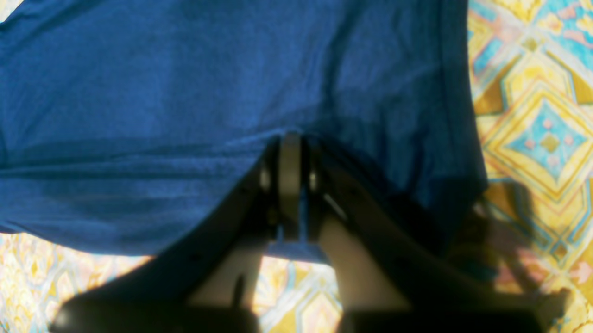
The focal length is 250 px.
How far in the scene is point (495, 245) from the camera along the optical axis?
0.445 feet

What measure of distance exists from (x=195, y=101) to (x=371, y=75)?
0.464 feet

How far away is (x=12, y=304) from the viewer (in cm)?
26.2

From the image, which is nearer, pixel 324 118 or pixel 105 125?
pixel 324 118

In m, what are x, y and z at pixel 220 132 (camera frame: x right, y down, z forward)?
(-0.060, -0.027, 0.201)

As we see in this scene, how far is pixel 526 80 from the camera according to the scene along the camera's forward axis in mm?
139

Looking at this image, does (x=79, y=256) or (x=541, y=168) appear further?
(x=79, y=256)

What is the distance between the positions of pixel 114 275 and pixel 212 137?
140 mm

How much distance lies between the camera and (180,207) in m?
0.19

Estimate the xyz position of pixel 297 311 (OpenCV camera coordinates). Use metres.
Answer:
(0.000, 0.096, 0.168)

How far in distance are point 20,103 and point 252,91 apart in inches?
11.89

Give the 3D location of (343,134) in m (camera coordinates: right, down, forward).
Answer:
(0.031, -0.021, 0.167)

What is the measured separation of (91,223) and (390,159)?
23.8 centimetres

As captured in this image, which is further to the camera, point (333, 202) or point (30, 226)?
point (30, 226)

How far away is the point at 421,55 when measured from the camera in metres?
0.16

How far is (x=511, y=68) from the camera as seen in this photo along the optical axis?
0.14 m

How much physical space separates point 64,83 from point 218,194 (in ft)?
0.79

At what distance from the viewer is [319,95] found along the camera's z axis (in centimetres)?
17.7

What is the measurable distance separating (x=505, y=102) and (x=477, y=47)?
0.04m

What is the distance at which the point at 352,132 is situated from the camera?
166 mm

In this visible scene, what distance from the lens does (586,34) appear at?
0.431 ft

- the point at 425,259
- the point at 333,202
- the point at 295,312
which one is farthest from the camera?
the point at 295,312

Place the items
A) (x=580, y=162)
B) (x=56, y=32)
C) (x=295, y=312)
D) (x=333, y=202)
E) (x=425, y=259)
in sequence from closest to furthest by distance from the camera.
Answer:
(x=425, y=259)
(x=333, y=202)
(x=580, y=162)
(x=295, y=312)
(x=56, y=32)
